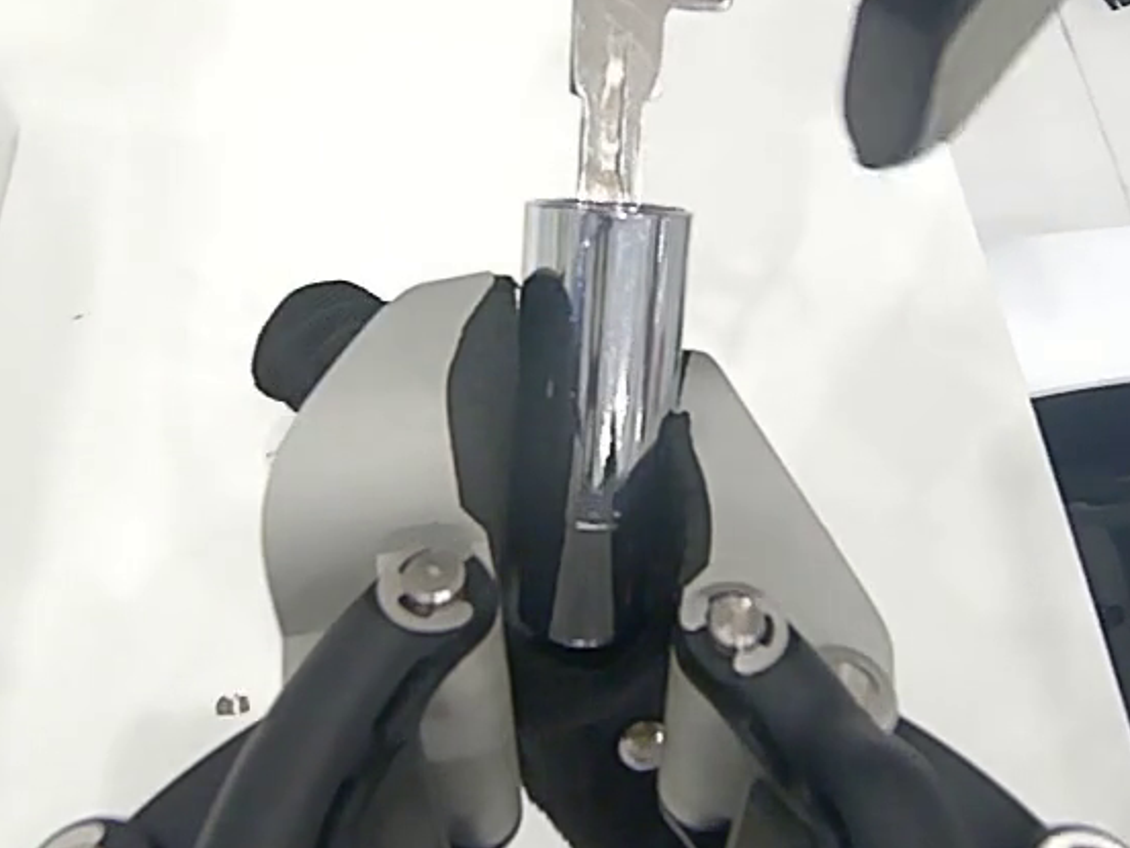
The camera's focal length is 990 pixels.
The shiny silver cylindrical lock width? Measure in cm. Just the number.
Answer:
1.6
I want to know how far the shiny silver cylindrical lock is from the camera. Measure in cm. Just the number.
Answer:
10.9
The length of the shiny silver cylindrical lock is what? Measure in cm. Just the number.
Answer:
5.0
